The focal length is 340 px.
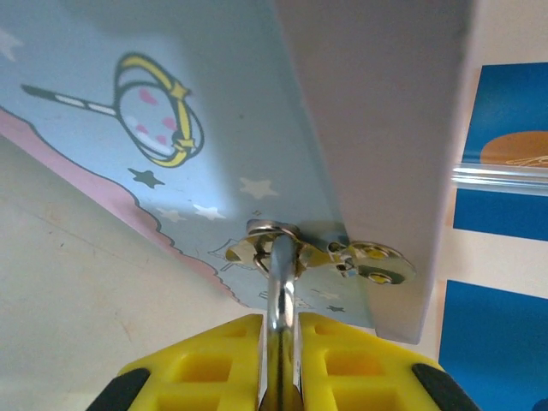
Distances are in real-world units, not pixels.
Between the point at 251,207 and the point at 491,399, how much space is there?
0.664 meters

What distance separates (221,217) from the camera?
86 millimetres

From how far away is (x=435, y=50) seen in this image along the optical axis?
0.039 metres

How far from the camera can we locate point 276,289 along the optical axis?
3.00 inches

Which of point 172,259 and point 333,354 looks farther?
point 172,259

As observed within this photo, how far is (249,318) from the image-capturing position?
8.5cm

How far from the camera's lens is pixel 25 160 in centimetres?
7.5

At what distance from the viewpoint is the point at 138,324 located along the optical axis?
4.38 inches

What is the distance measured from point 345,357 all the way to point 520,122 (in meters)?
0.677

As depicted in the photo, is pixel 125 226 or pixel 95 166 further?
pixel 125 226

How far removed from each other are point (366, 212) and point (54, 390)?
0.091 meters

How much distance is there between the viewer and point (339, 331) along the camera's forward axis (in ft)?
0.255

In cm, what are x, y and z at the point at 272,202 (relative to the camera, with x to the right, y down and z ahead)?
(0.0, -0.1, 7.5)

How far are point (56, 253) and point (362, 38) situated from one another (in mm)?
84

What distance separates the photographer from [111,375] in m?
0.103

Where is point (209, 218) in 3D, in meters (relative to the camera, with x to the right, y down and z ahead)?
(-0.017, 0.004, 0.088)

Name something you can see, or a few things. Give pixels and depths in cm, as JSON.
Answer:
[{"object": "hasp", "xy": [314, 256], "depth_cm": 8.8}]

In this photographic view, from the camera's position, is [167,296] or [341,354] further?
[167,296]
